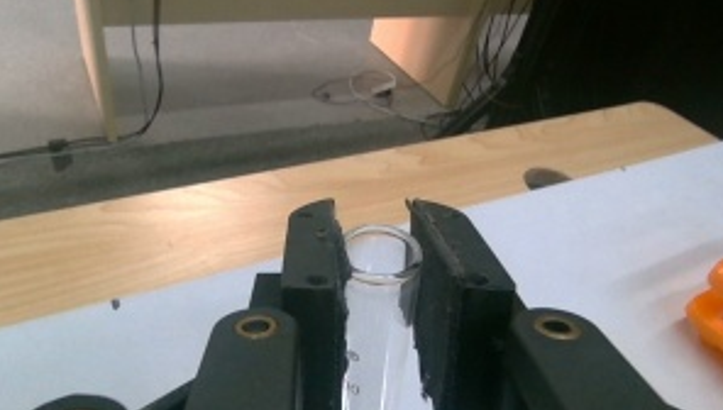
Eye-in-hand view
Along the camera's viewing axis, the tube at [377, 350] is 9.1 cm out.
The distance between the camera and the spot at pixel [414, 69] comes out to 208.3 cm.
The distance between the camera and the spot at pixel [484, 269] comes out to 8.1 cm.
The camera is separated from the spot at pixel [362, 213] by 37.8 cm.
